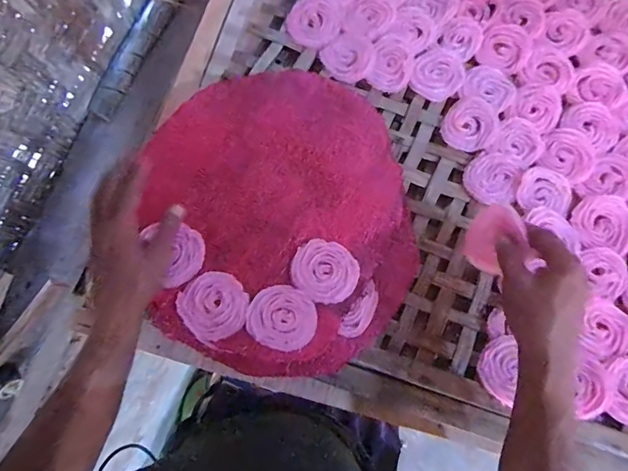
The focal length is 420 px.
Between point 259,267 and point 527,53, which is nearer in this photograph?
point 259,267

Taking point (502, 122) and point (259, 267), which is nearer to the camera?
point (259, 267)

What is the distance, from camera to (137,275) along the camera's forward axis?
38.8 cm

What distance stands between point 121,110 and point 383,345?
582 mm

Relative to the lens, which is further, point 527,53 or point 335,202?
point 527,53

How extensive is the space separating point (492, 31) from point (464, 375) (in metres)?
0.457

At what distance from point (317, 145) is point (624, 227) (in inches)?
15.35

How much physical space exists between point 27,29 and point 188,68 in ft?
0.702

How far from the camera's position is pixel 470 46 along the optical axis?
1.863ft

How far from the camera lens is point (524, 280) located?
0.393 meters

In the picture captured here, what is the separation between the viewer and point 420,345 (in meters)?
0.480

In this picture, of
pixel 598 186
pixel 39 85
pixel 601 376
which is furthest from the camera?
pixel 39 85

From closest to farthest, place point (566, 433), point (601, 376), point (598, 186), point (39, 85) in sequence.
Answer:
point (566, 433), point (601, 376), point (598, 186), point (39, 85)

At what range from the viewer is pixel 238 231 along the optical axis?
497 millimetres

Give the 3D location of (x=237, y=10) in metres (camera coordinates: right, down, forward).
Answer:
(-0.116, -0.341, 0.630)

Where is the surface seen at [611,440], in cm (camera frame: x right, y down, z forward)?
(32.0, 22.1, 44.7)

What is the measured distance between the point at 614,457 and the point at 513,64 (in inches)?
19.26

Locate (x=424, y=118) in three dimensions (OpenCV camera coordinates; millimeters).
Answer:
(147, -156, 552)

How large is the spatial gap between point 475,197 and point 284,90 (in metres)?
0.283

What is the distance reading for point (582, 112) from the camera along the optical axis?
0.544 m

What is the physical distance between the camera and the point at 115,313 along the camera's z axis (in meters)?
0.386

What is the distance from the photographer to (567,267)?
373 mm

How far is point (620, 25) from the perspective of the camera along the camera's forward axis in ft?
1.866
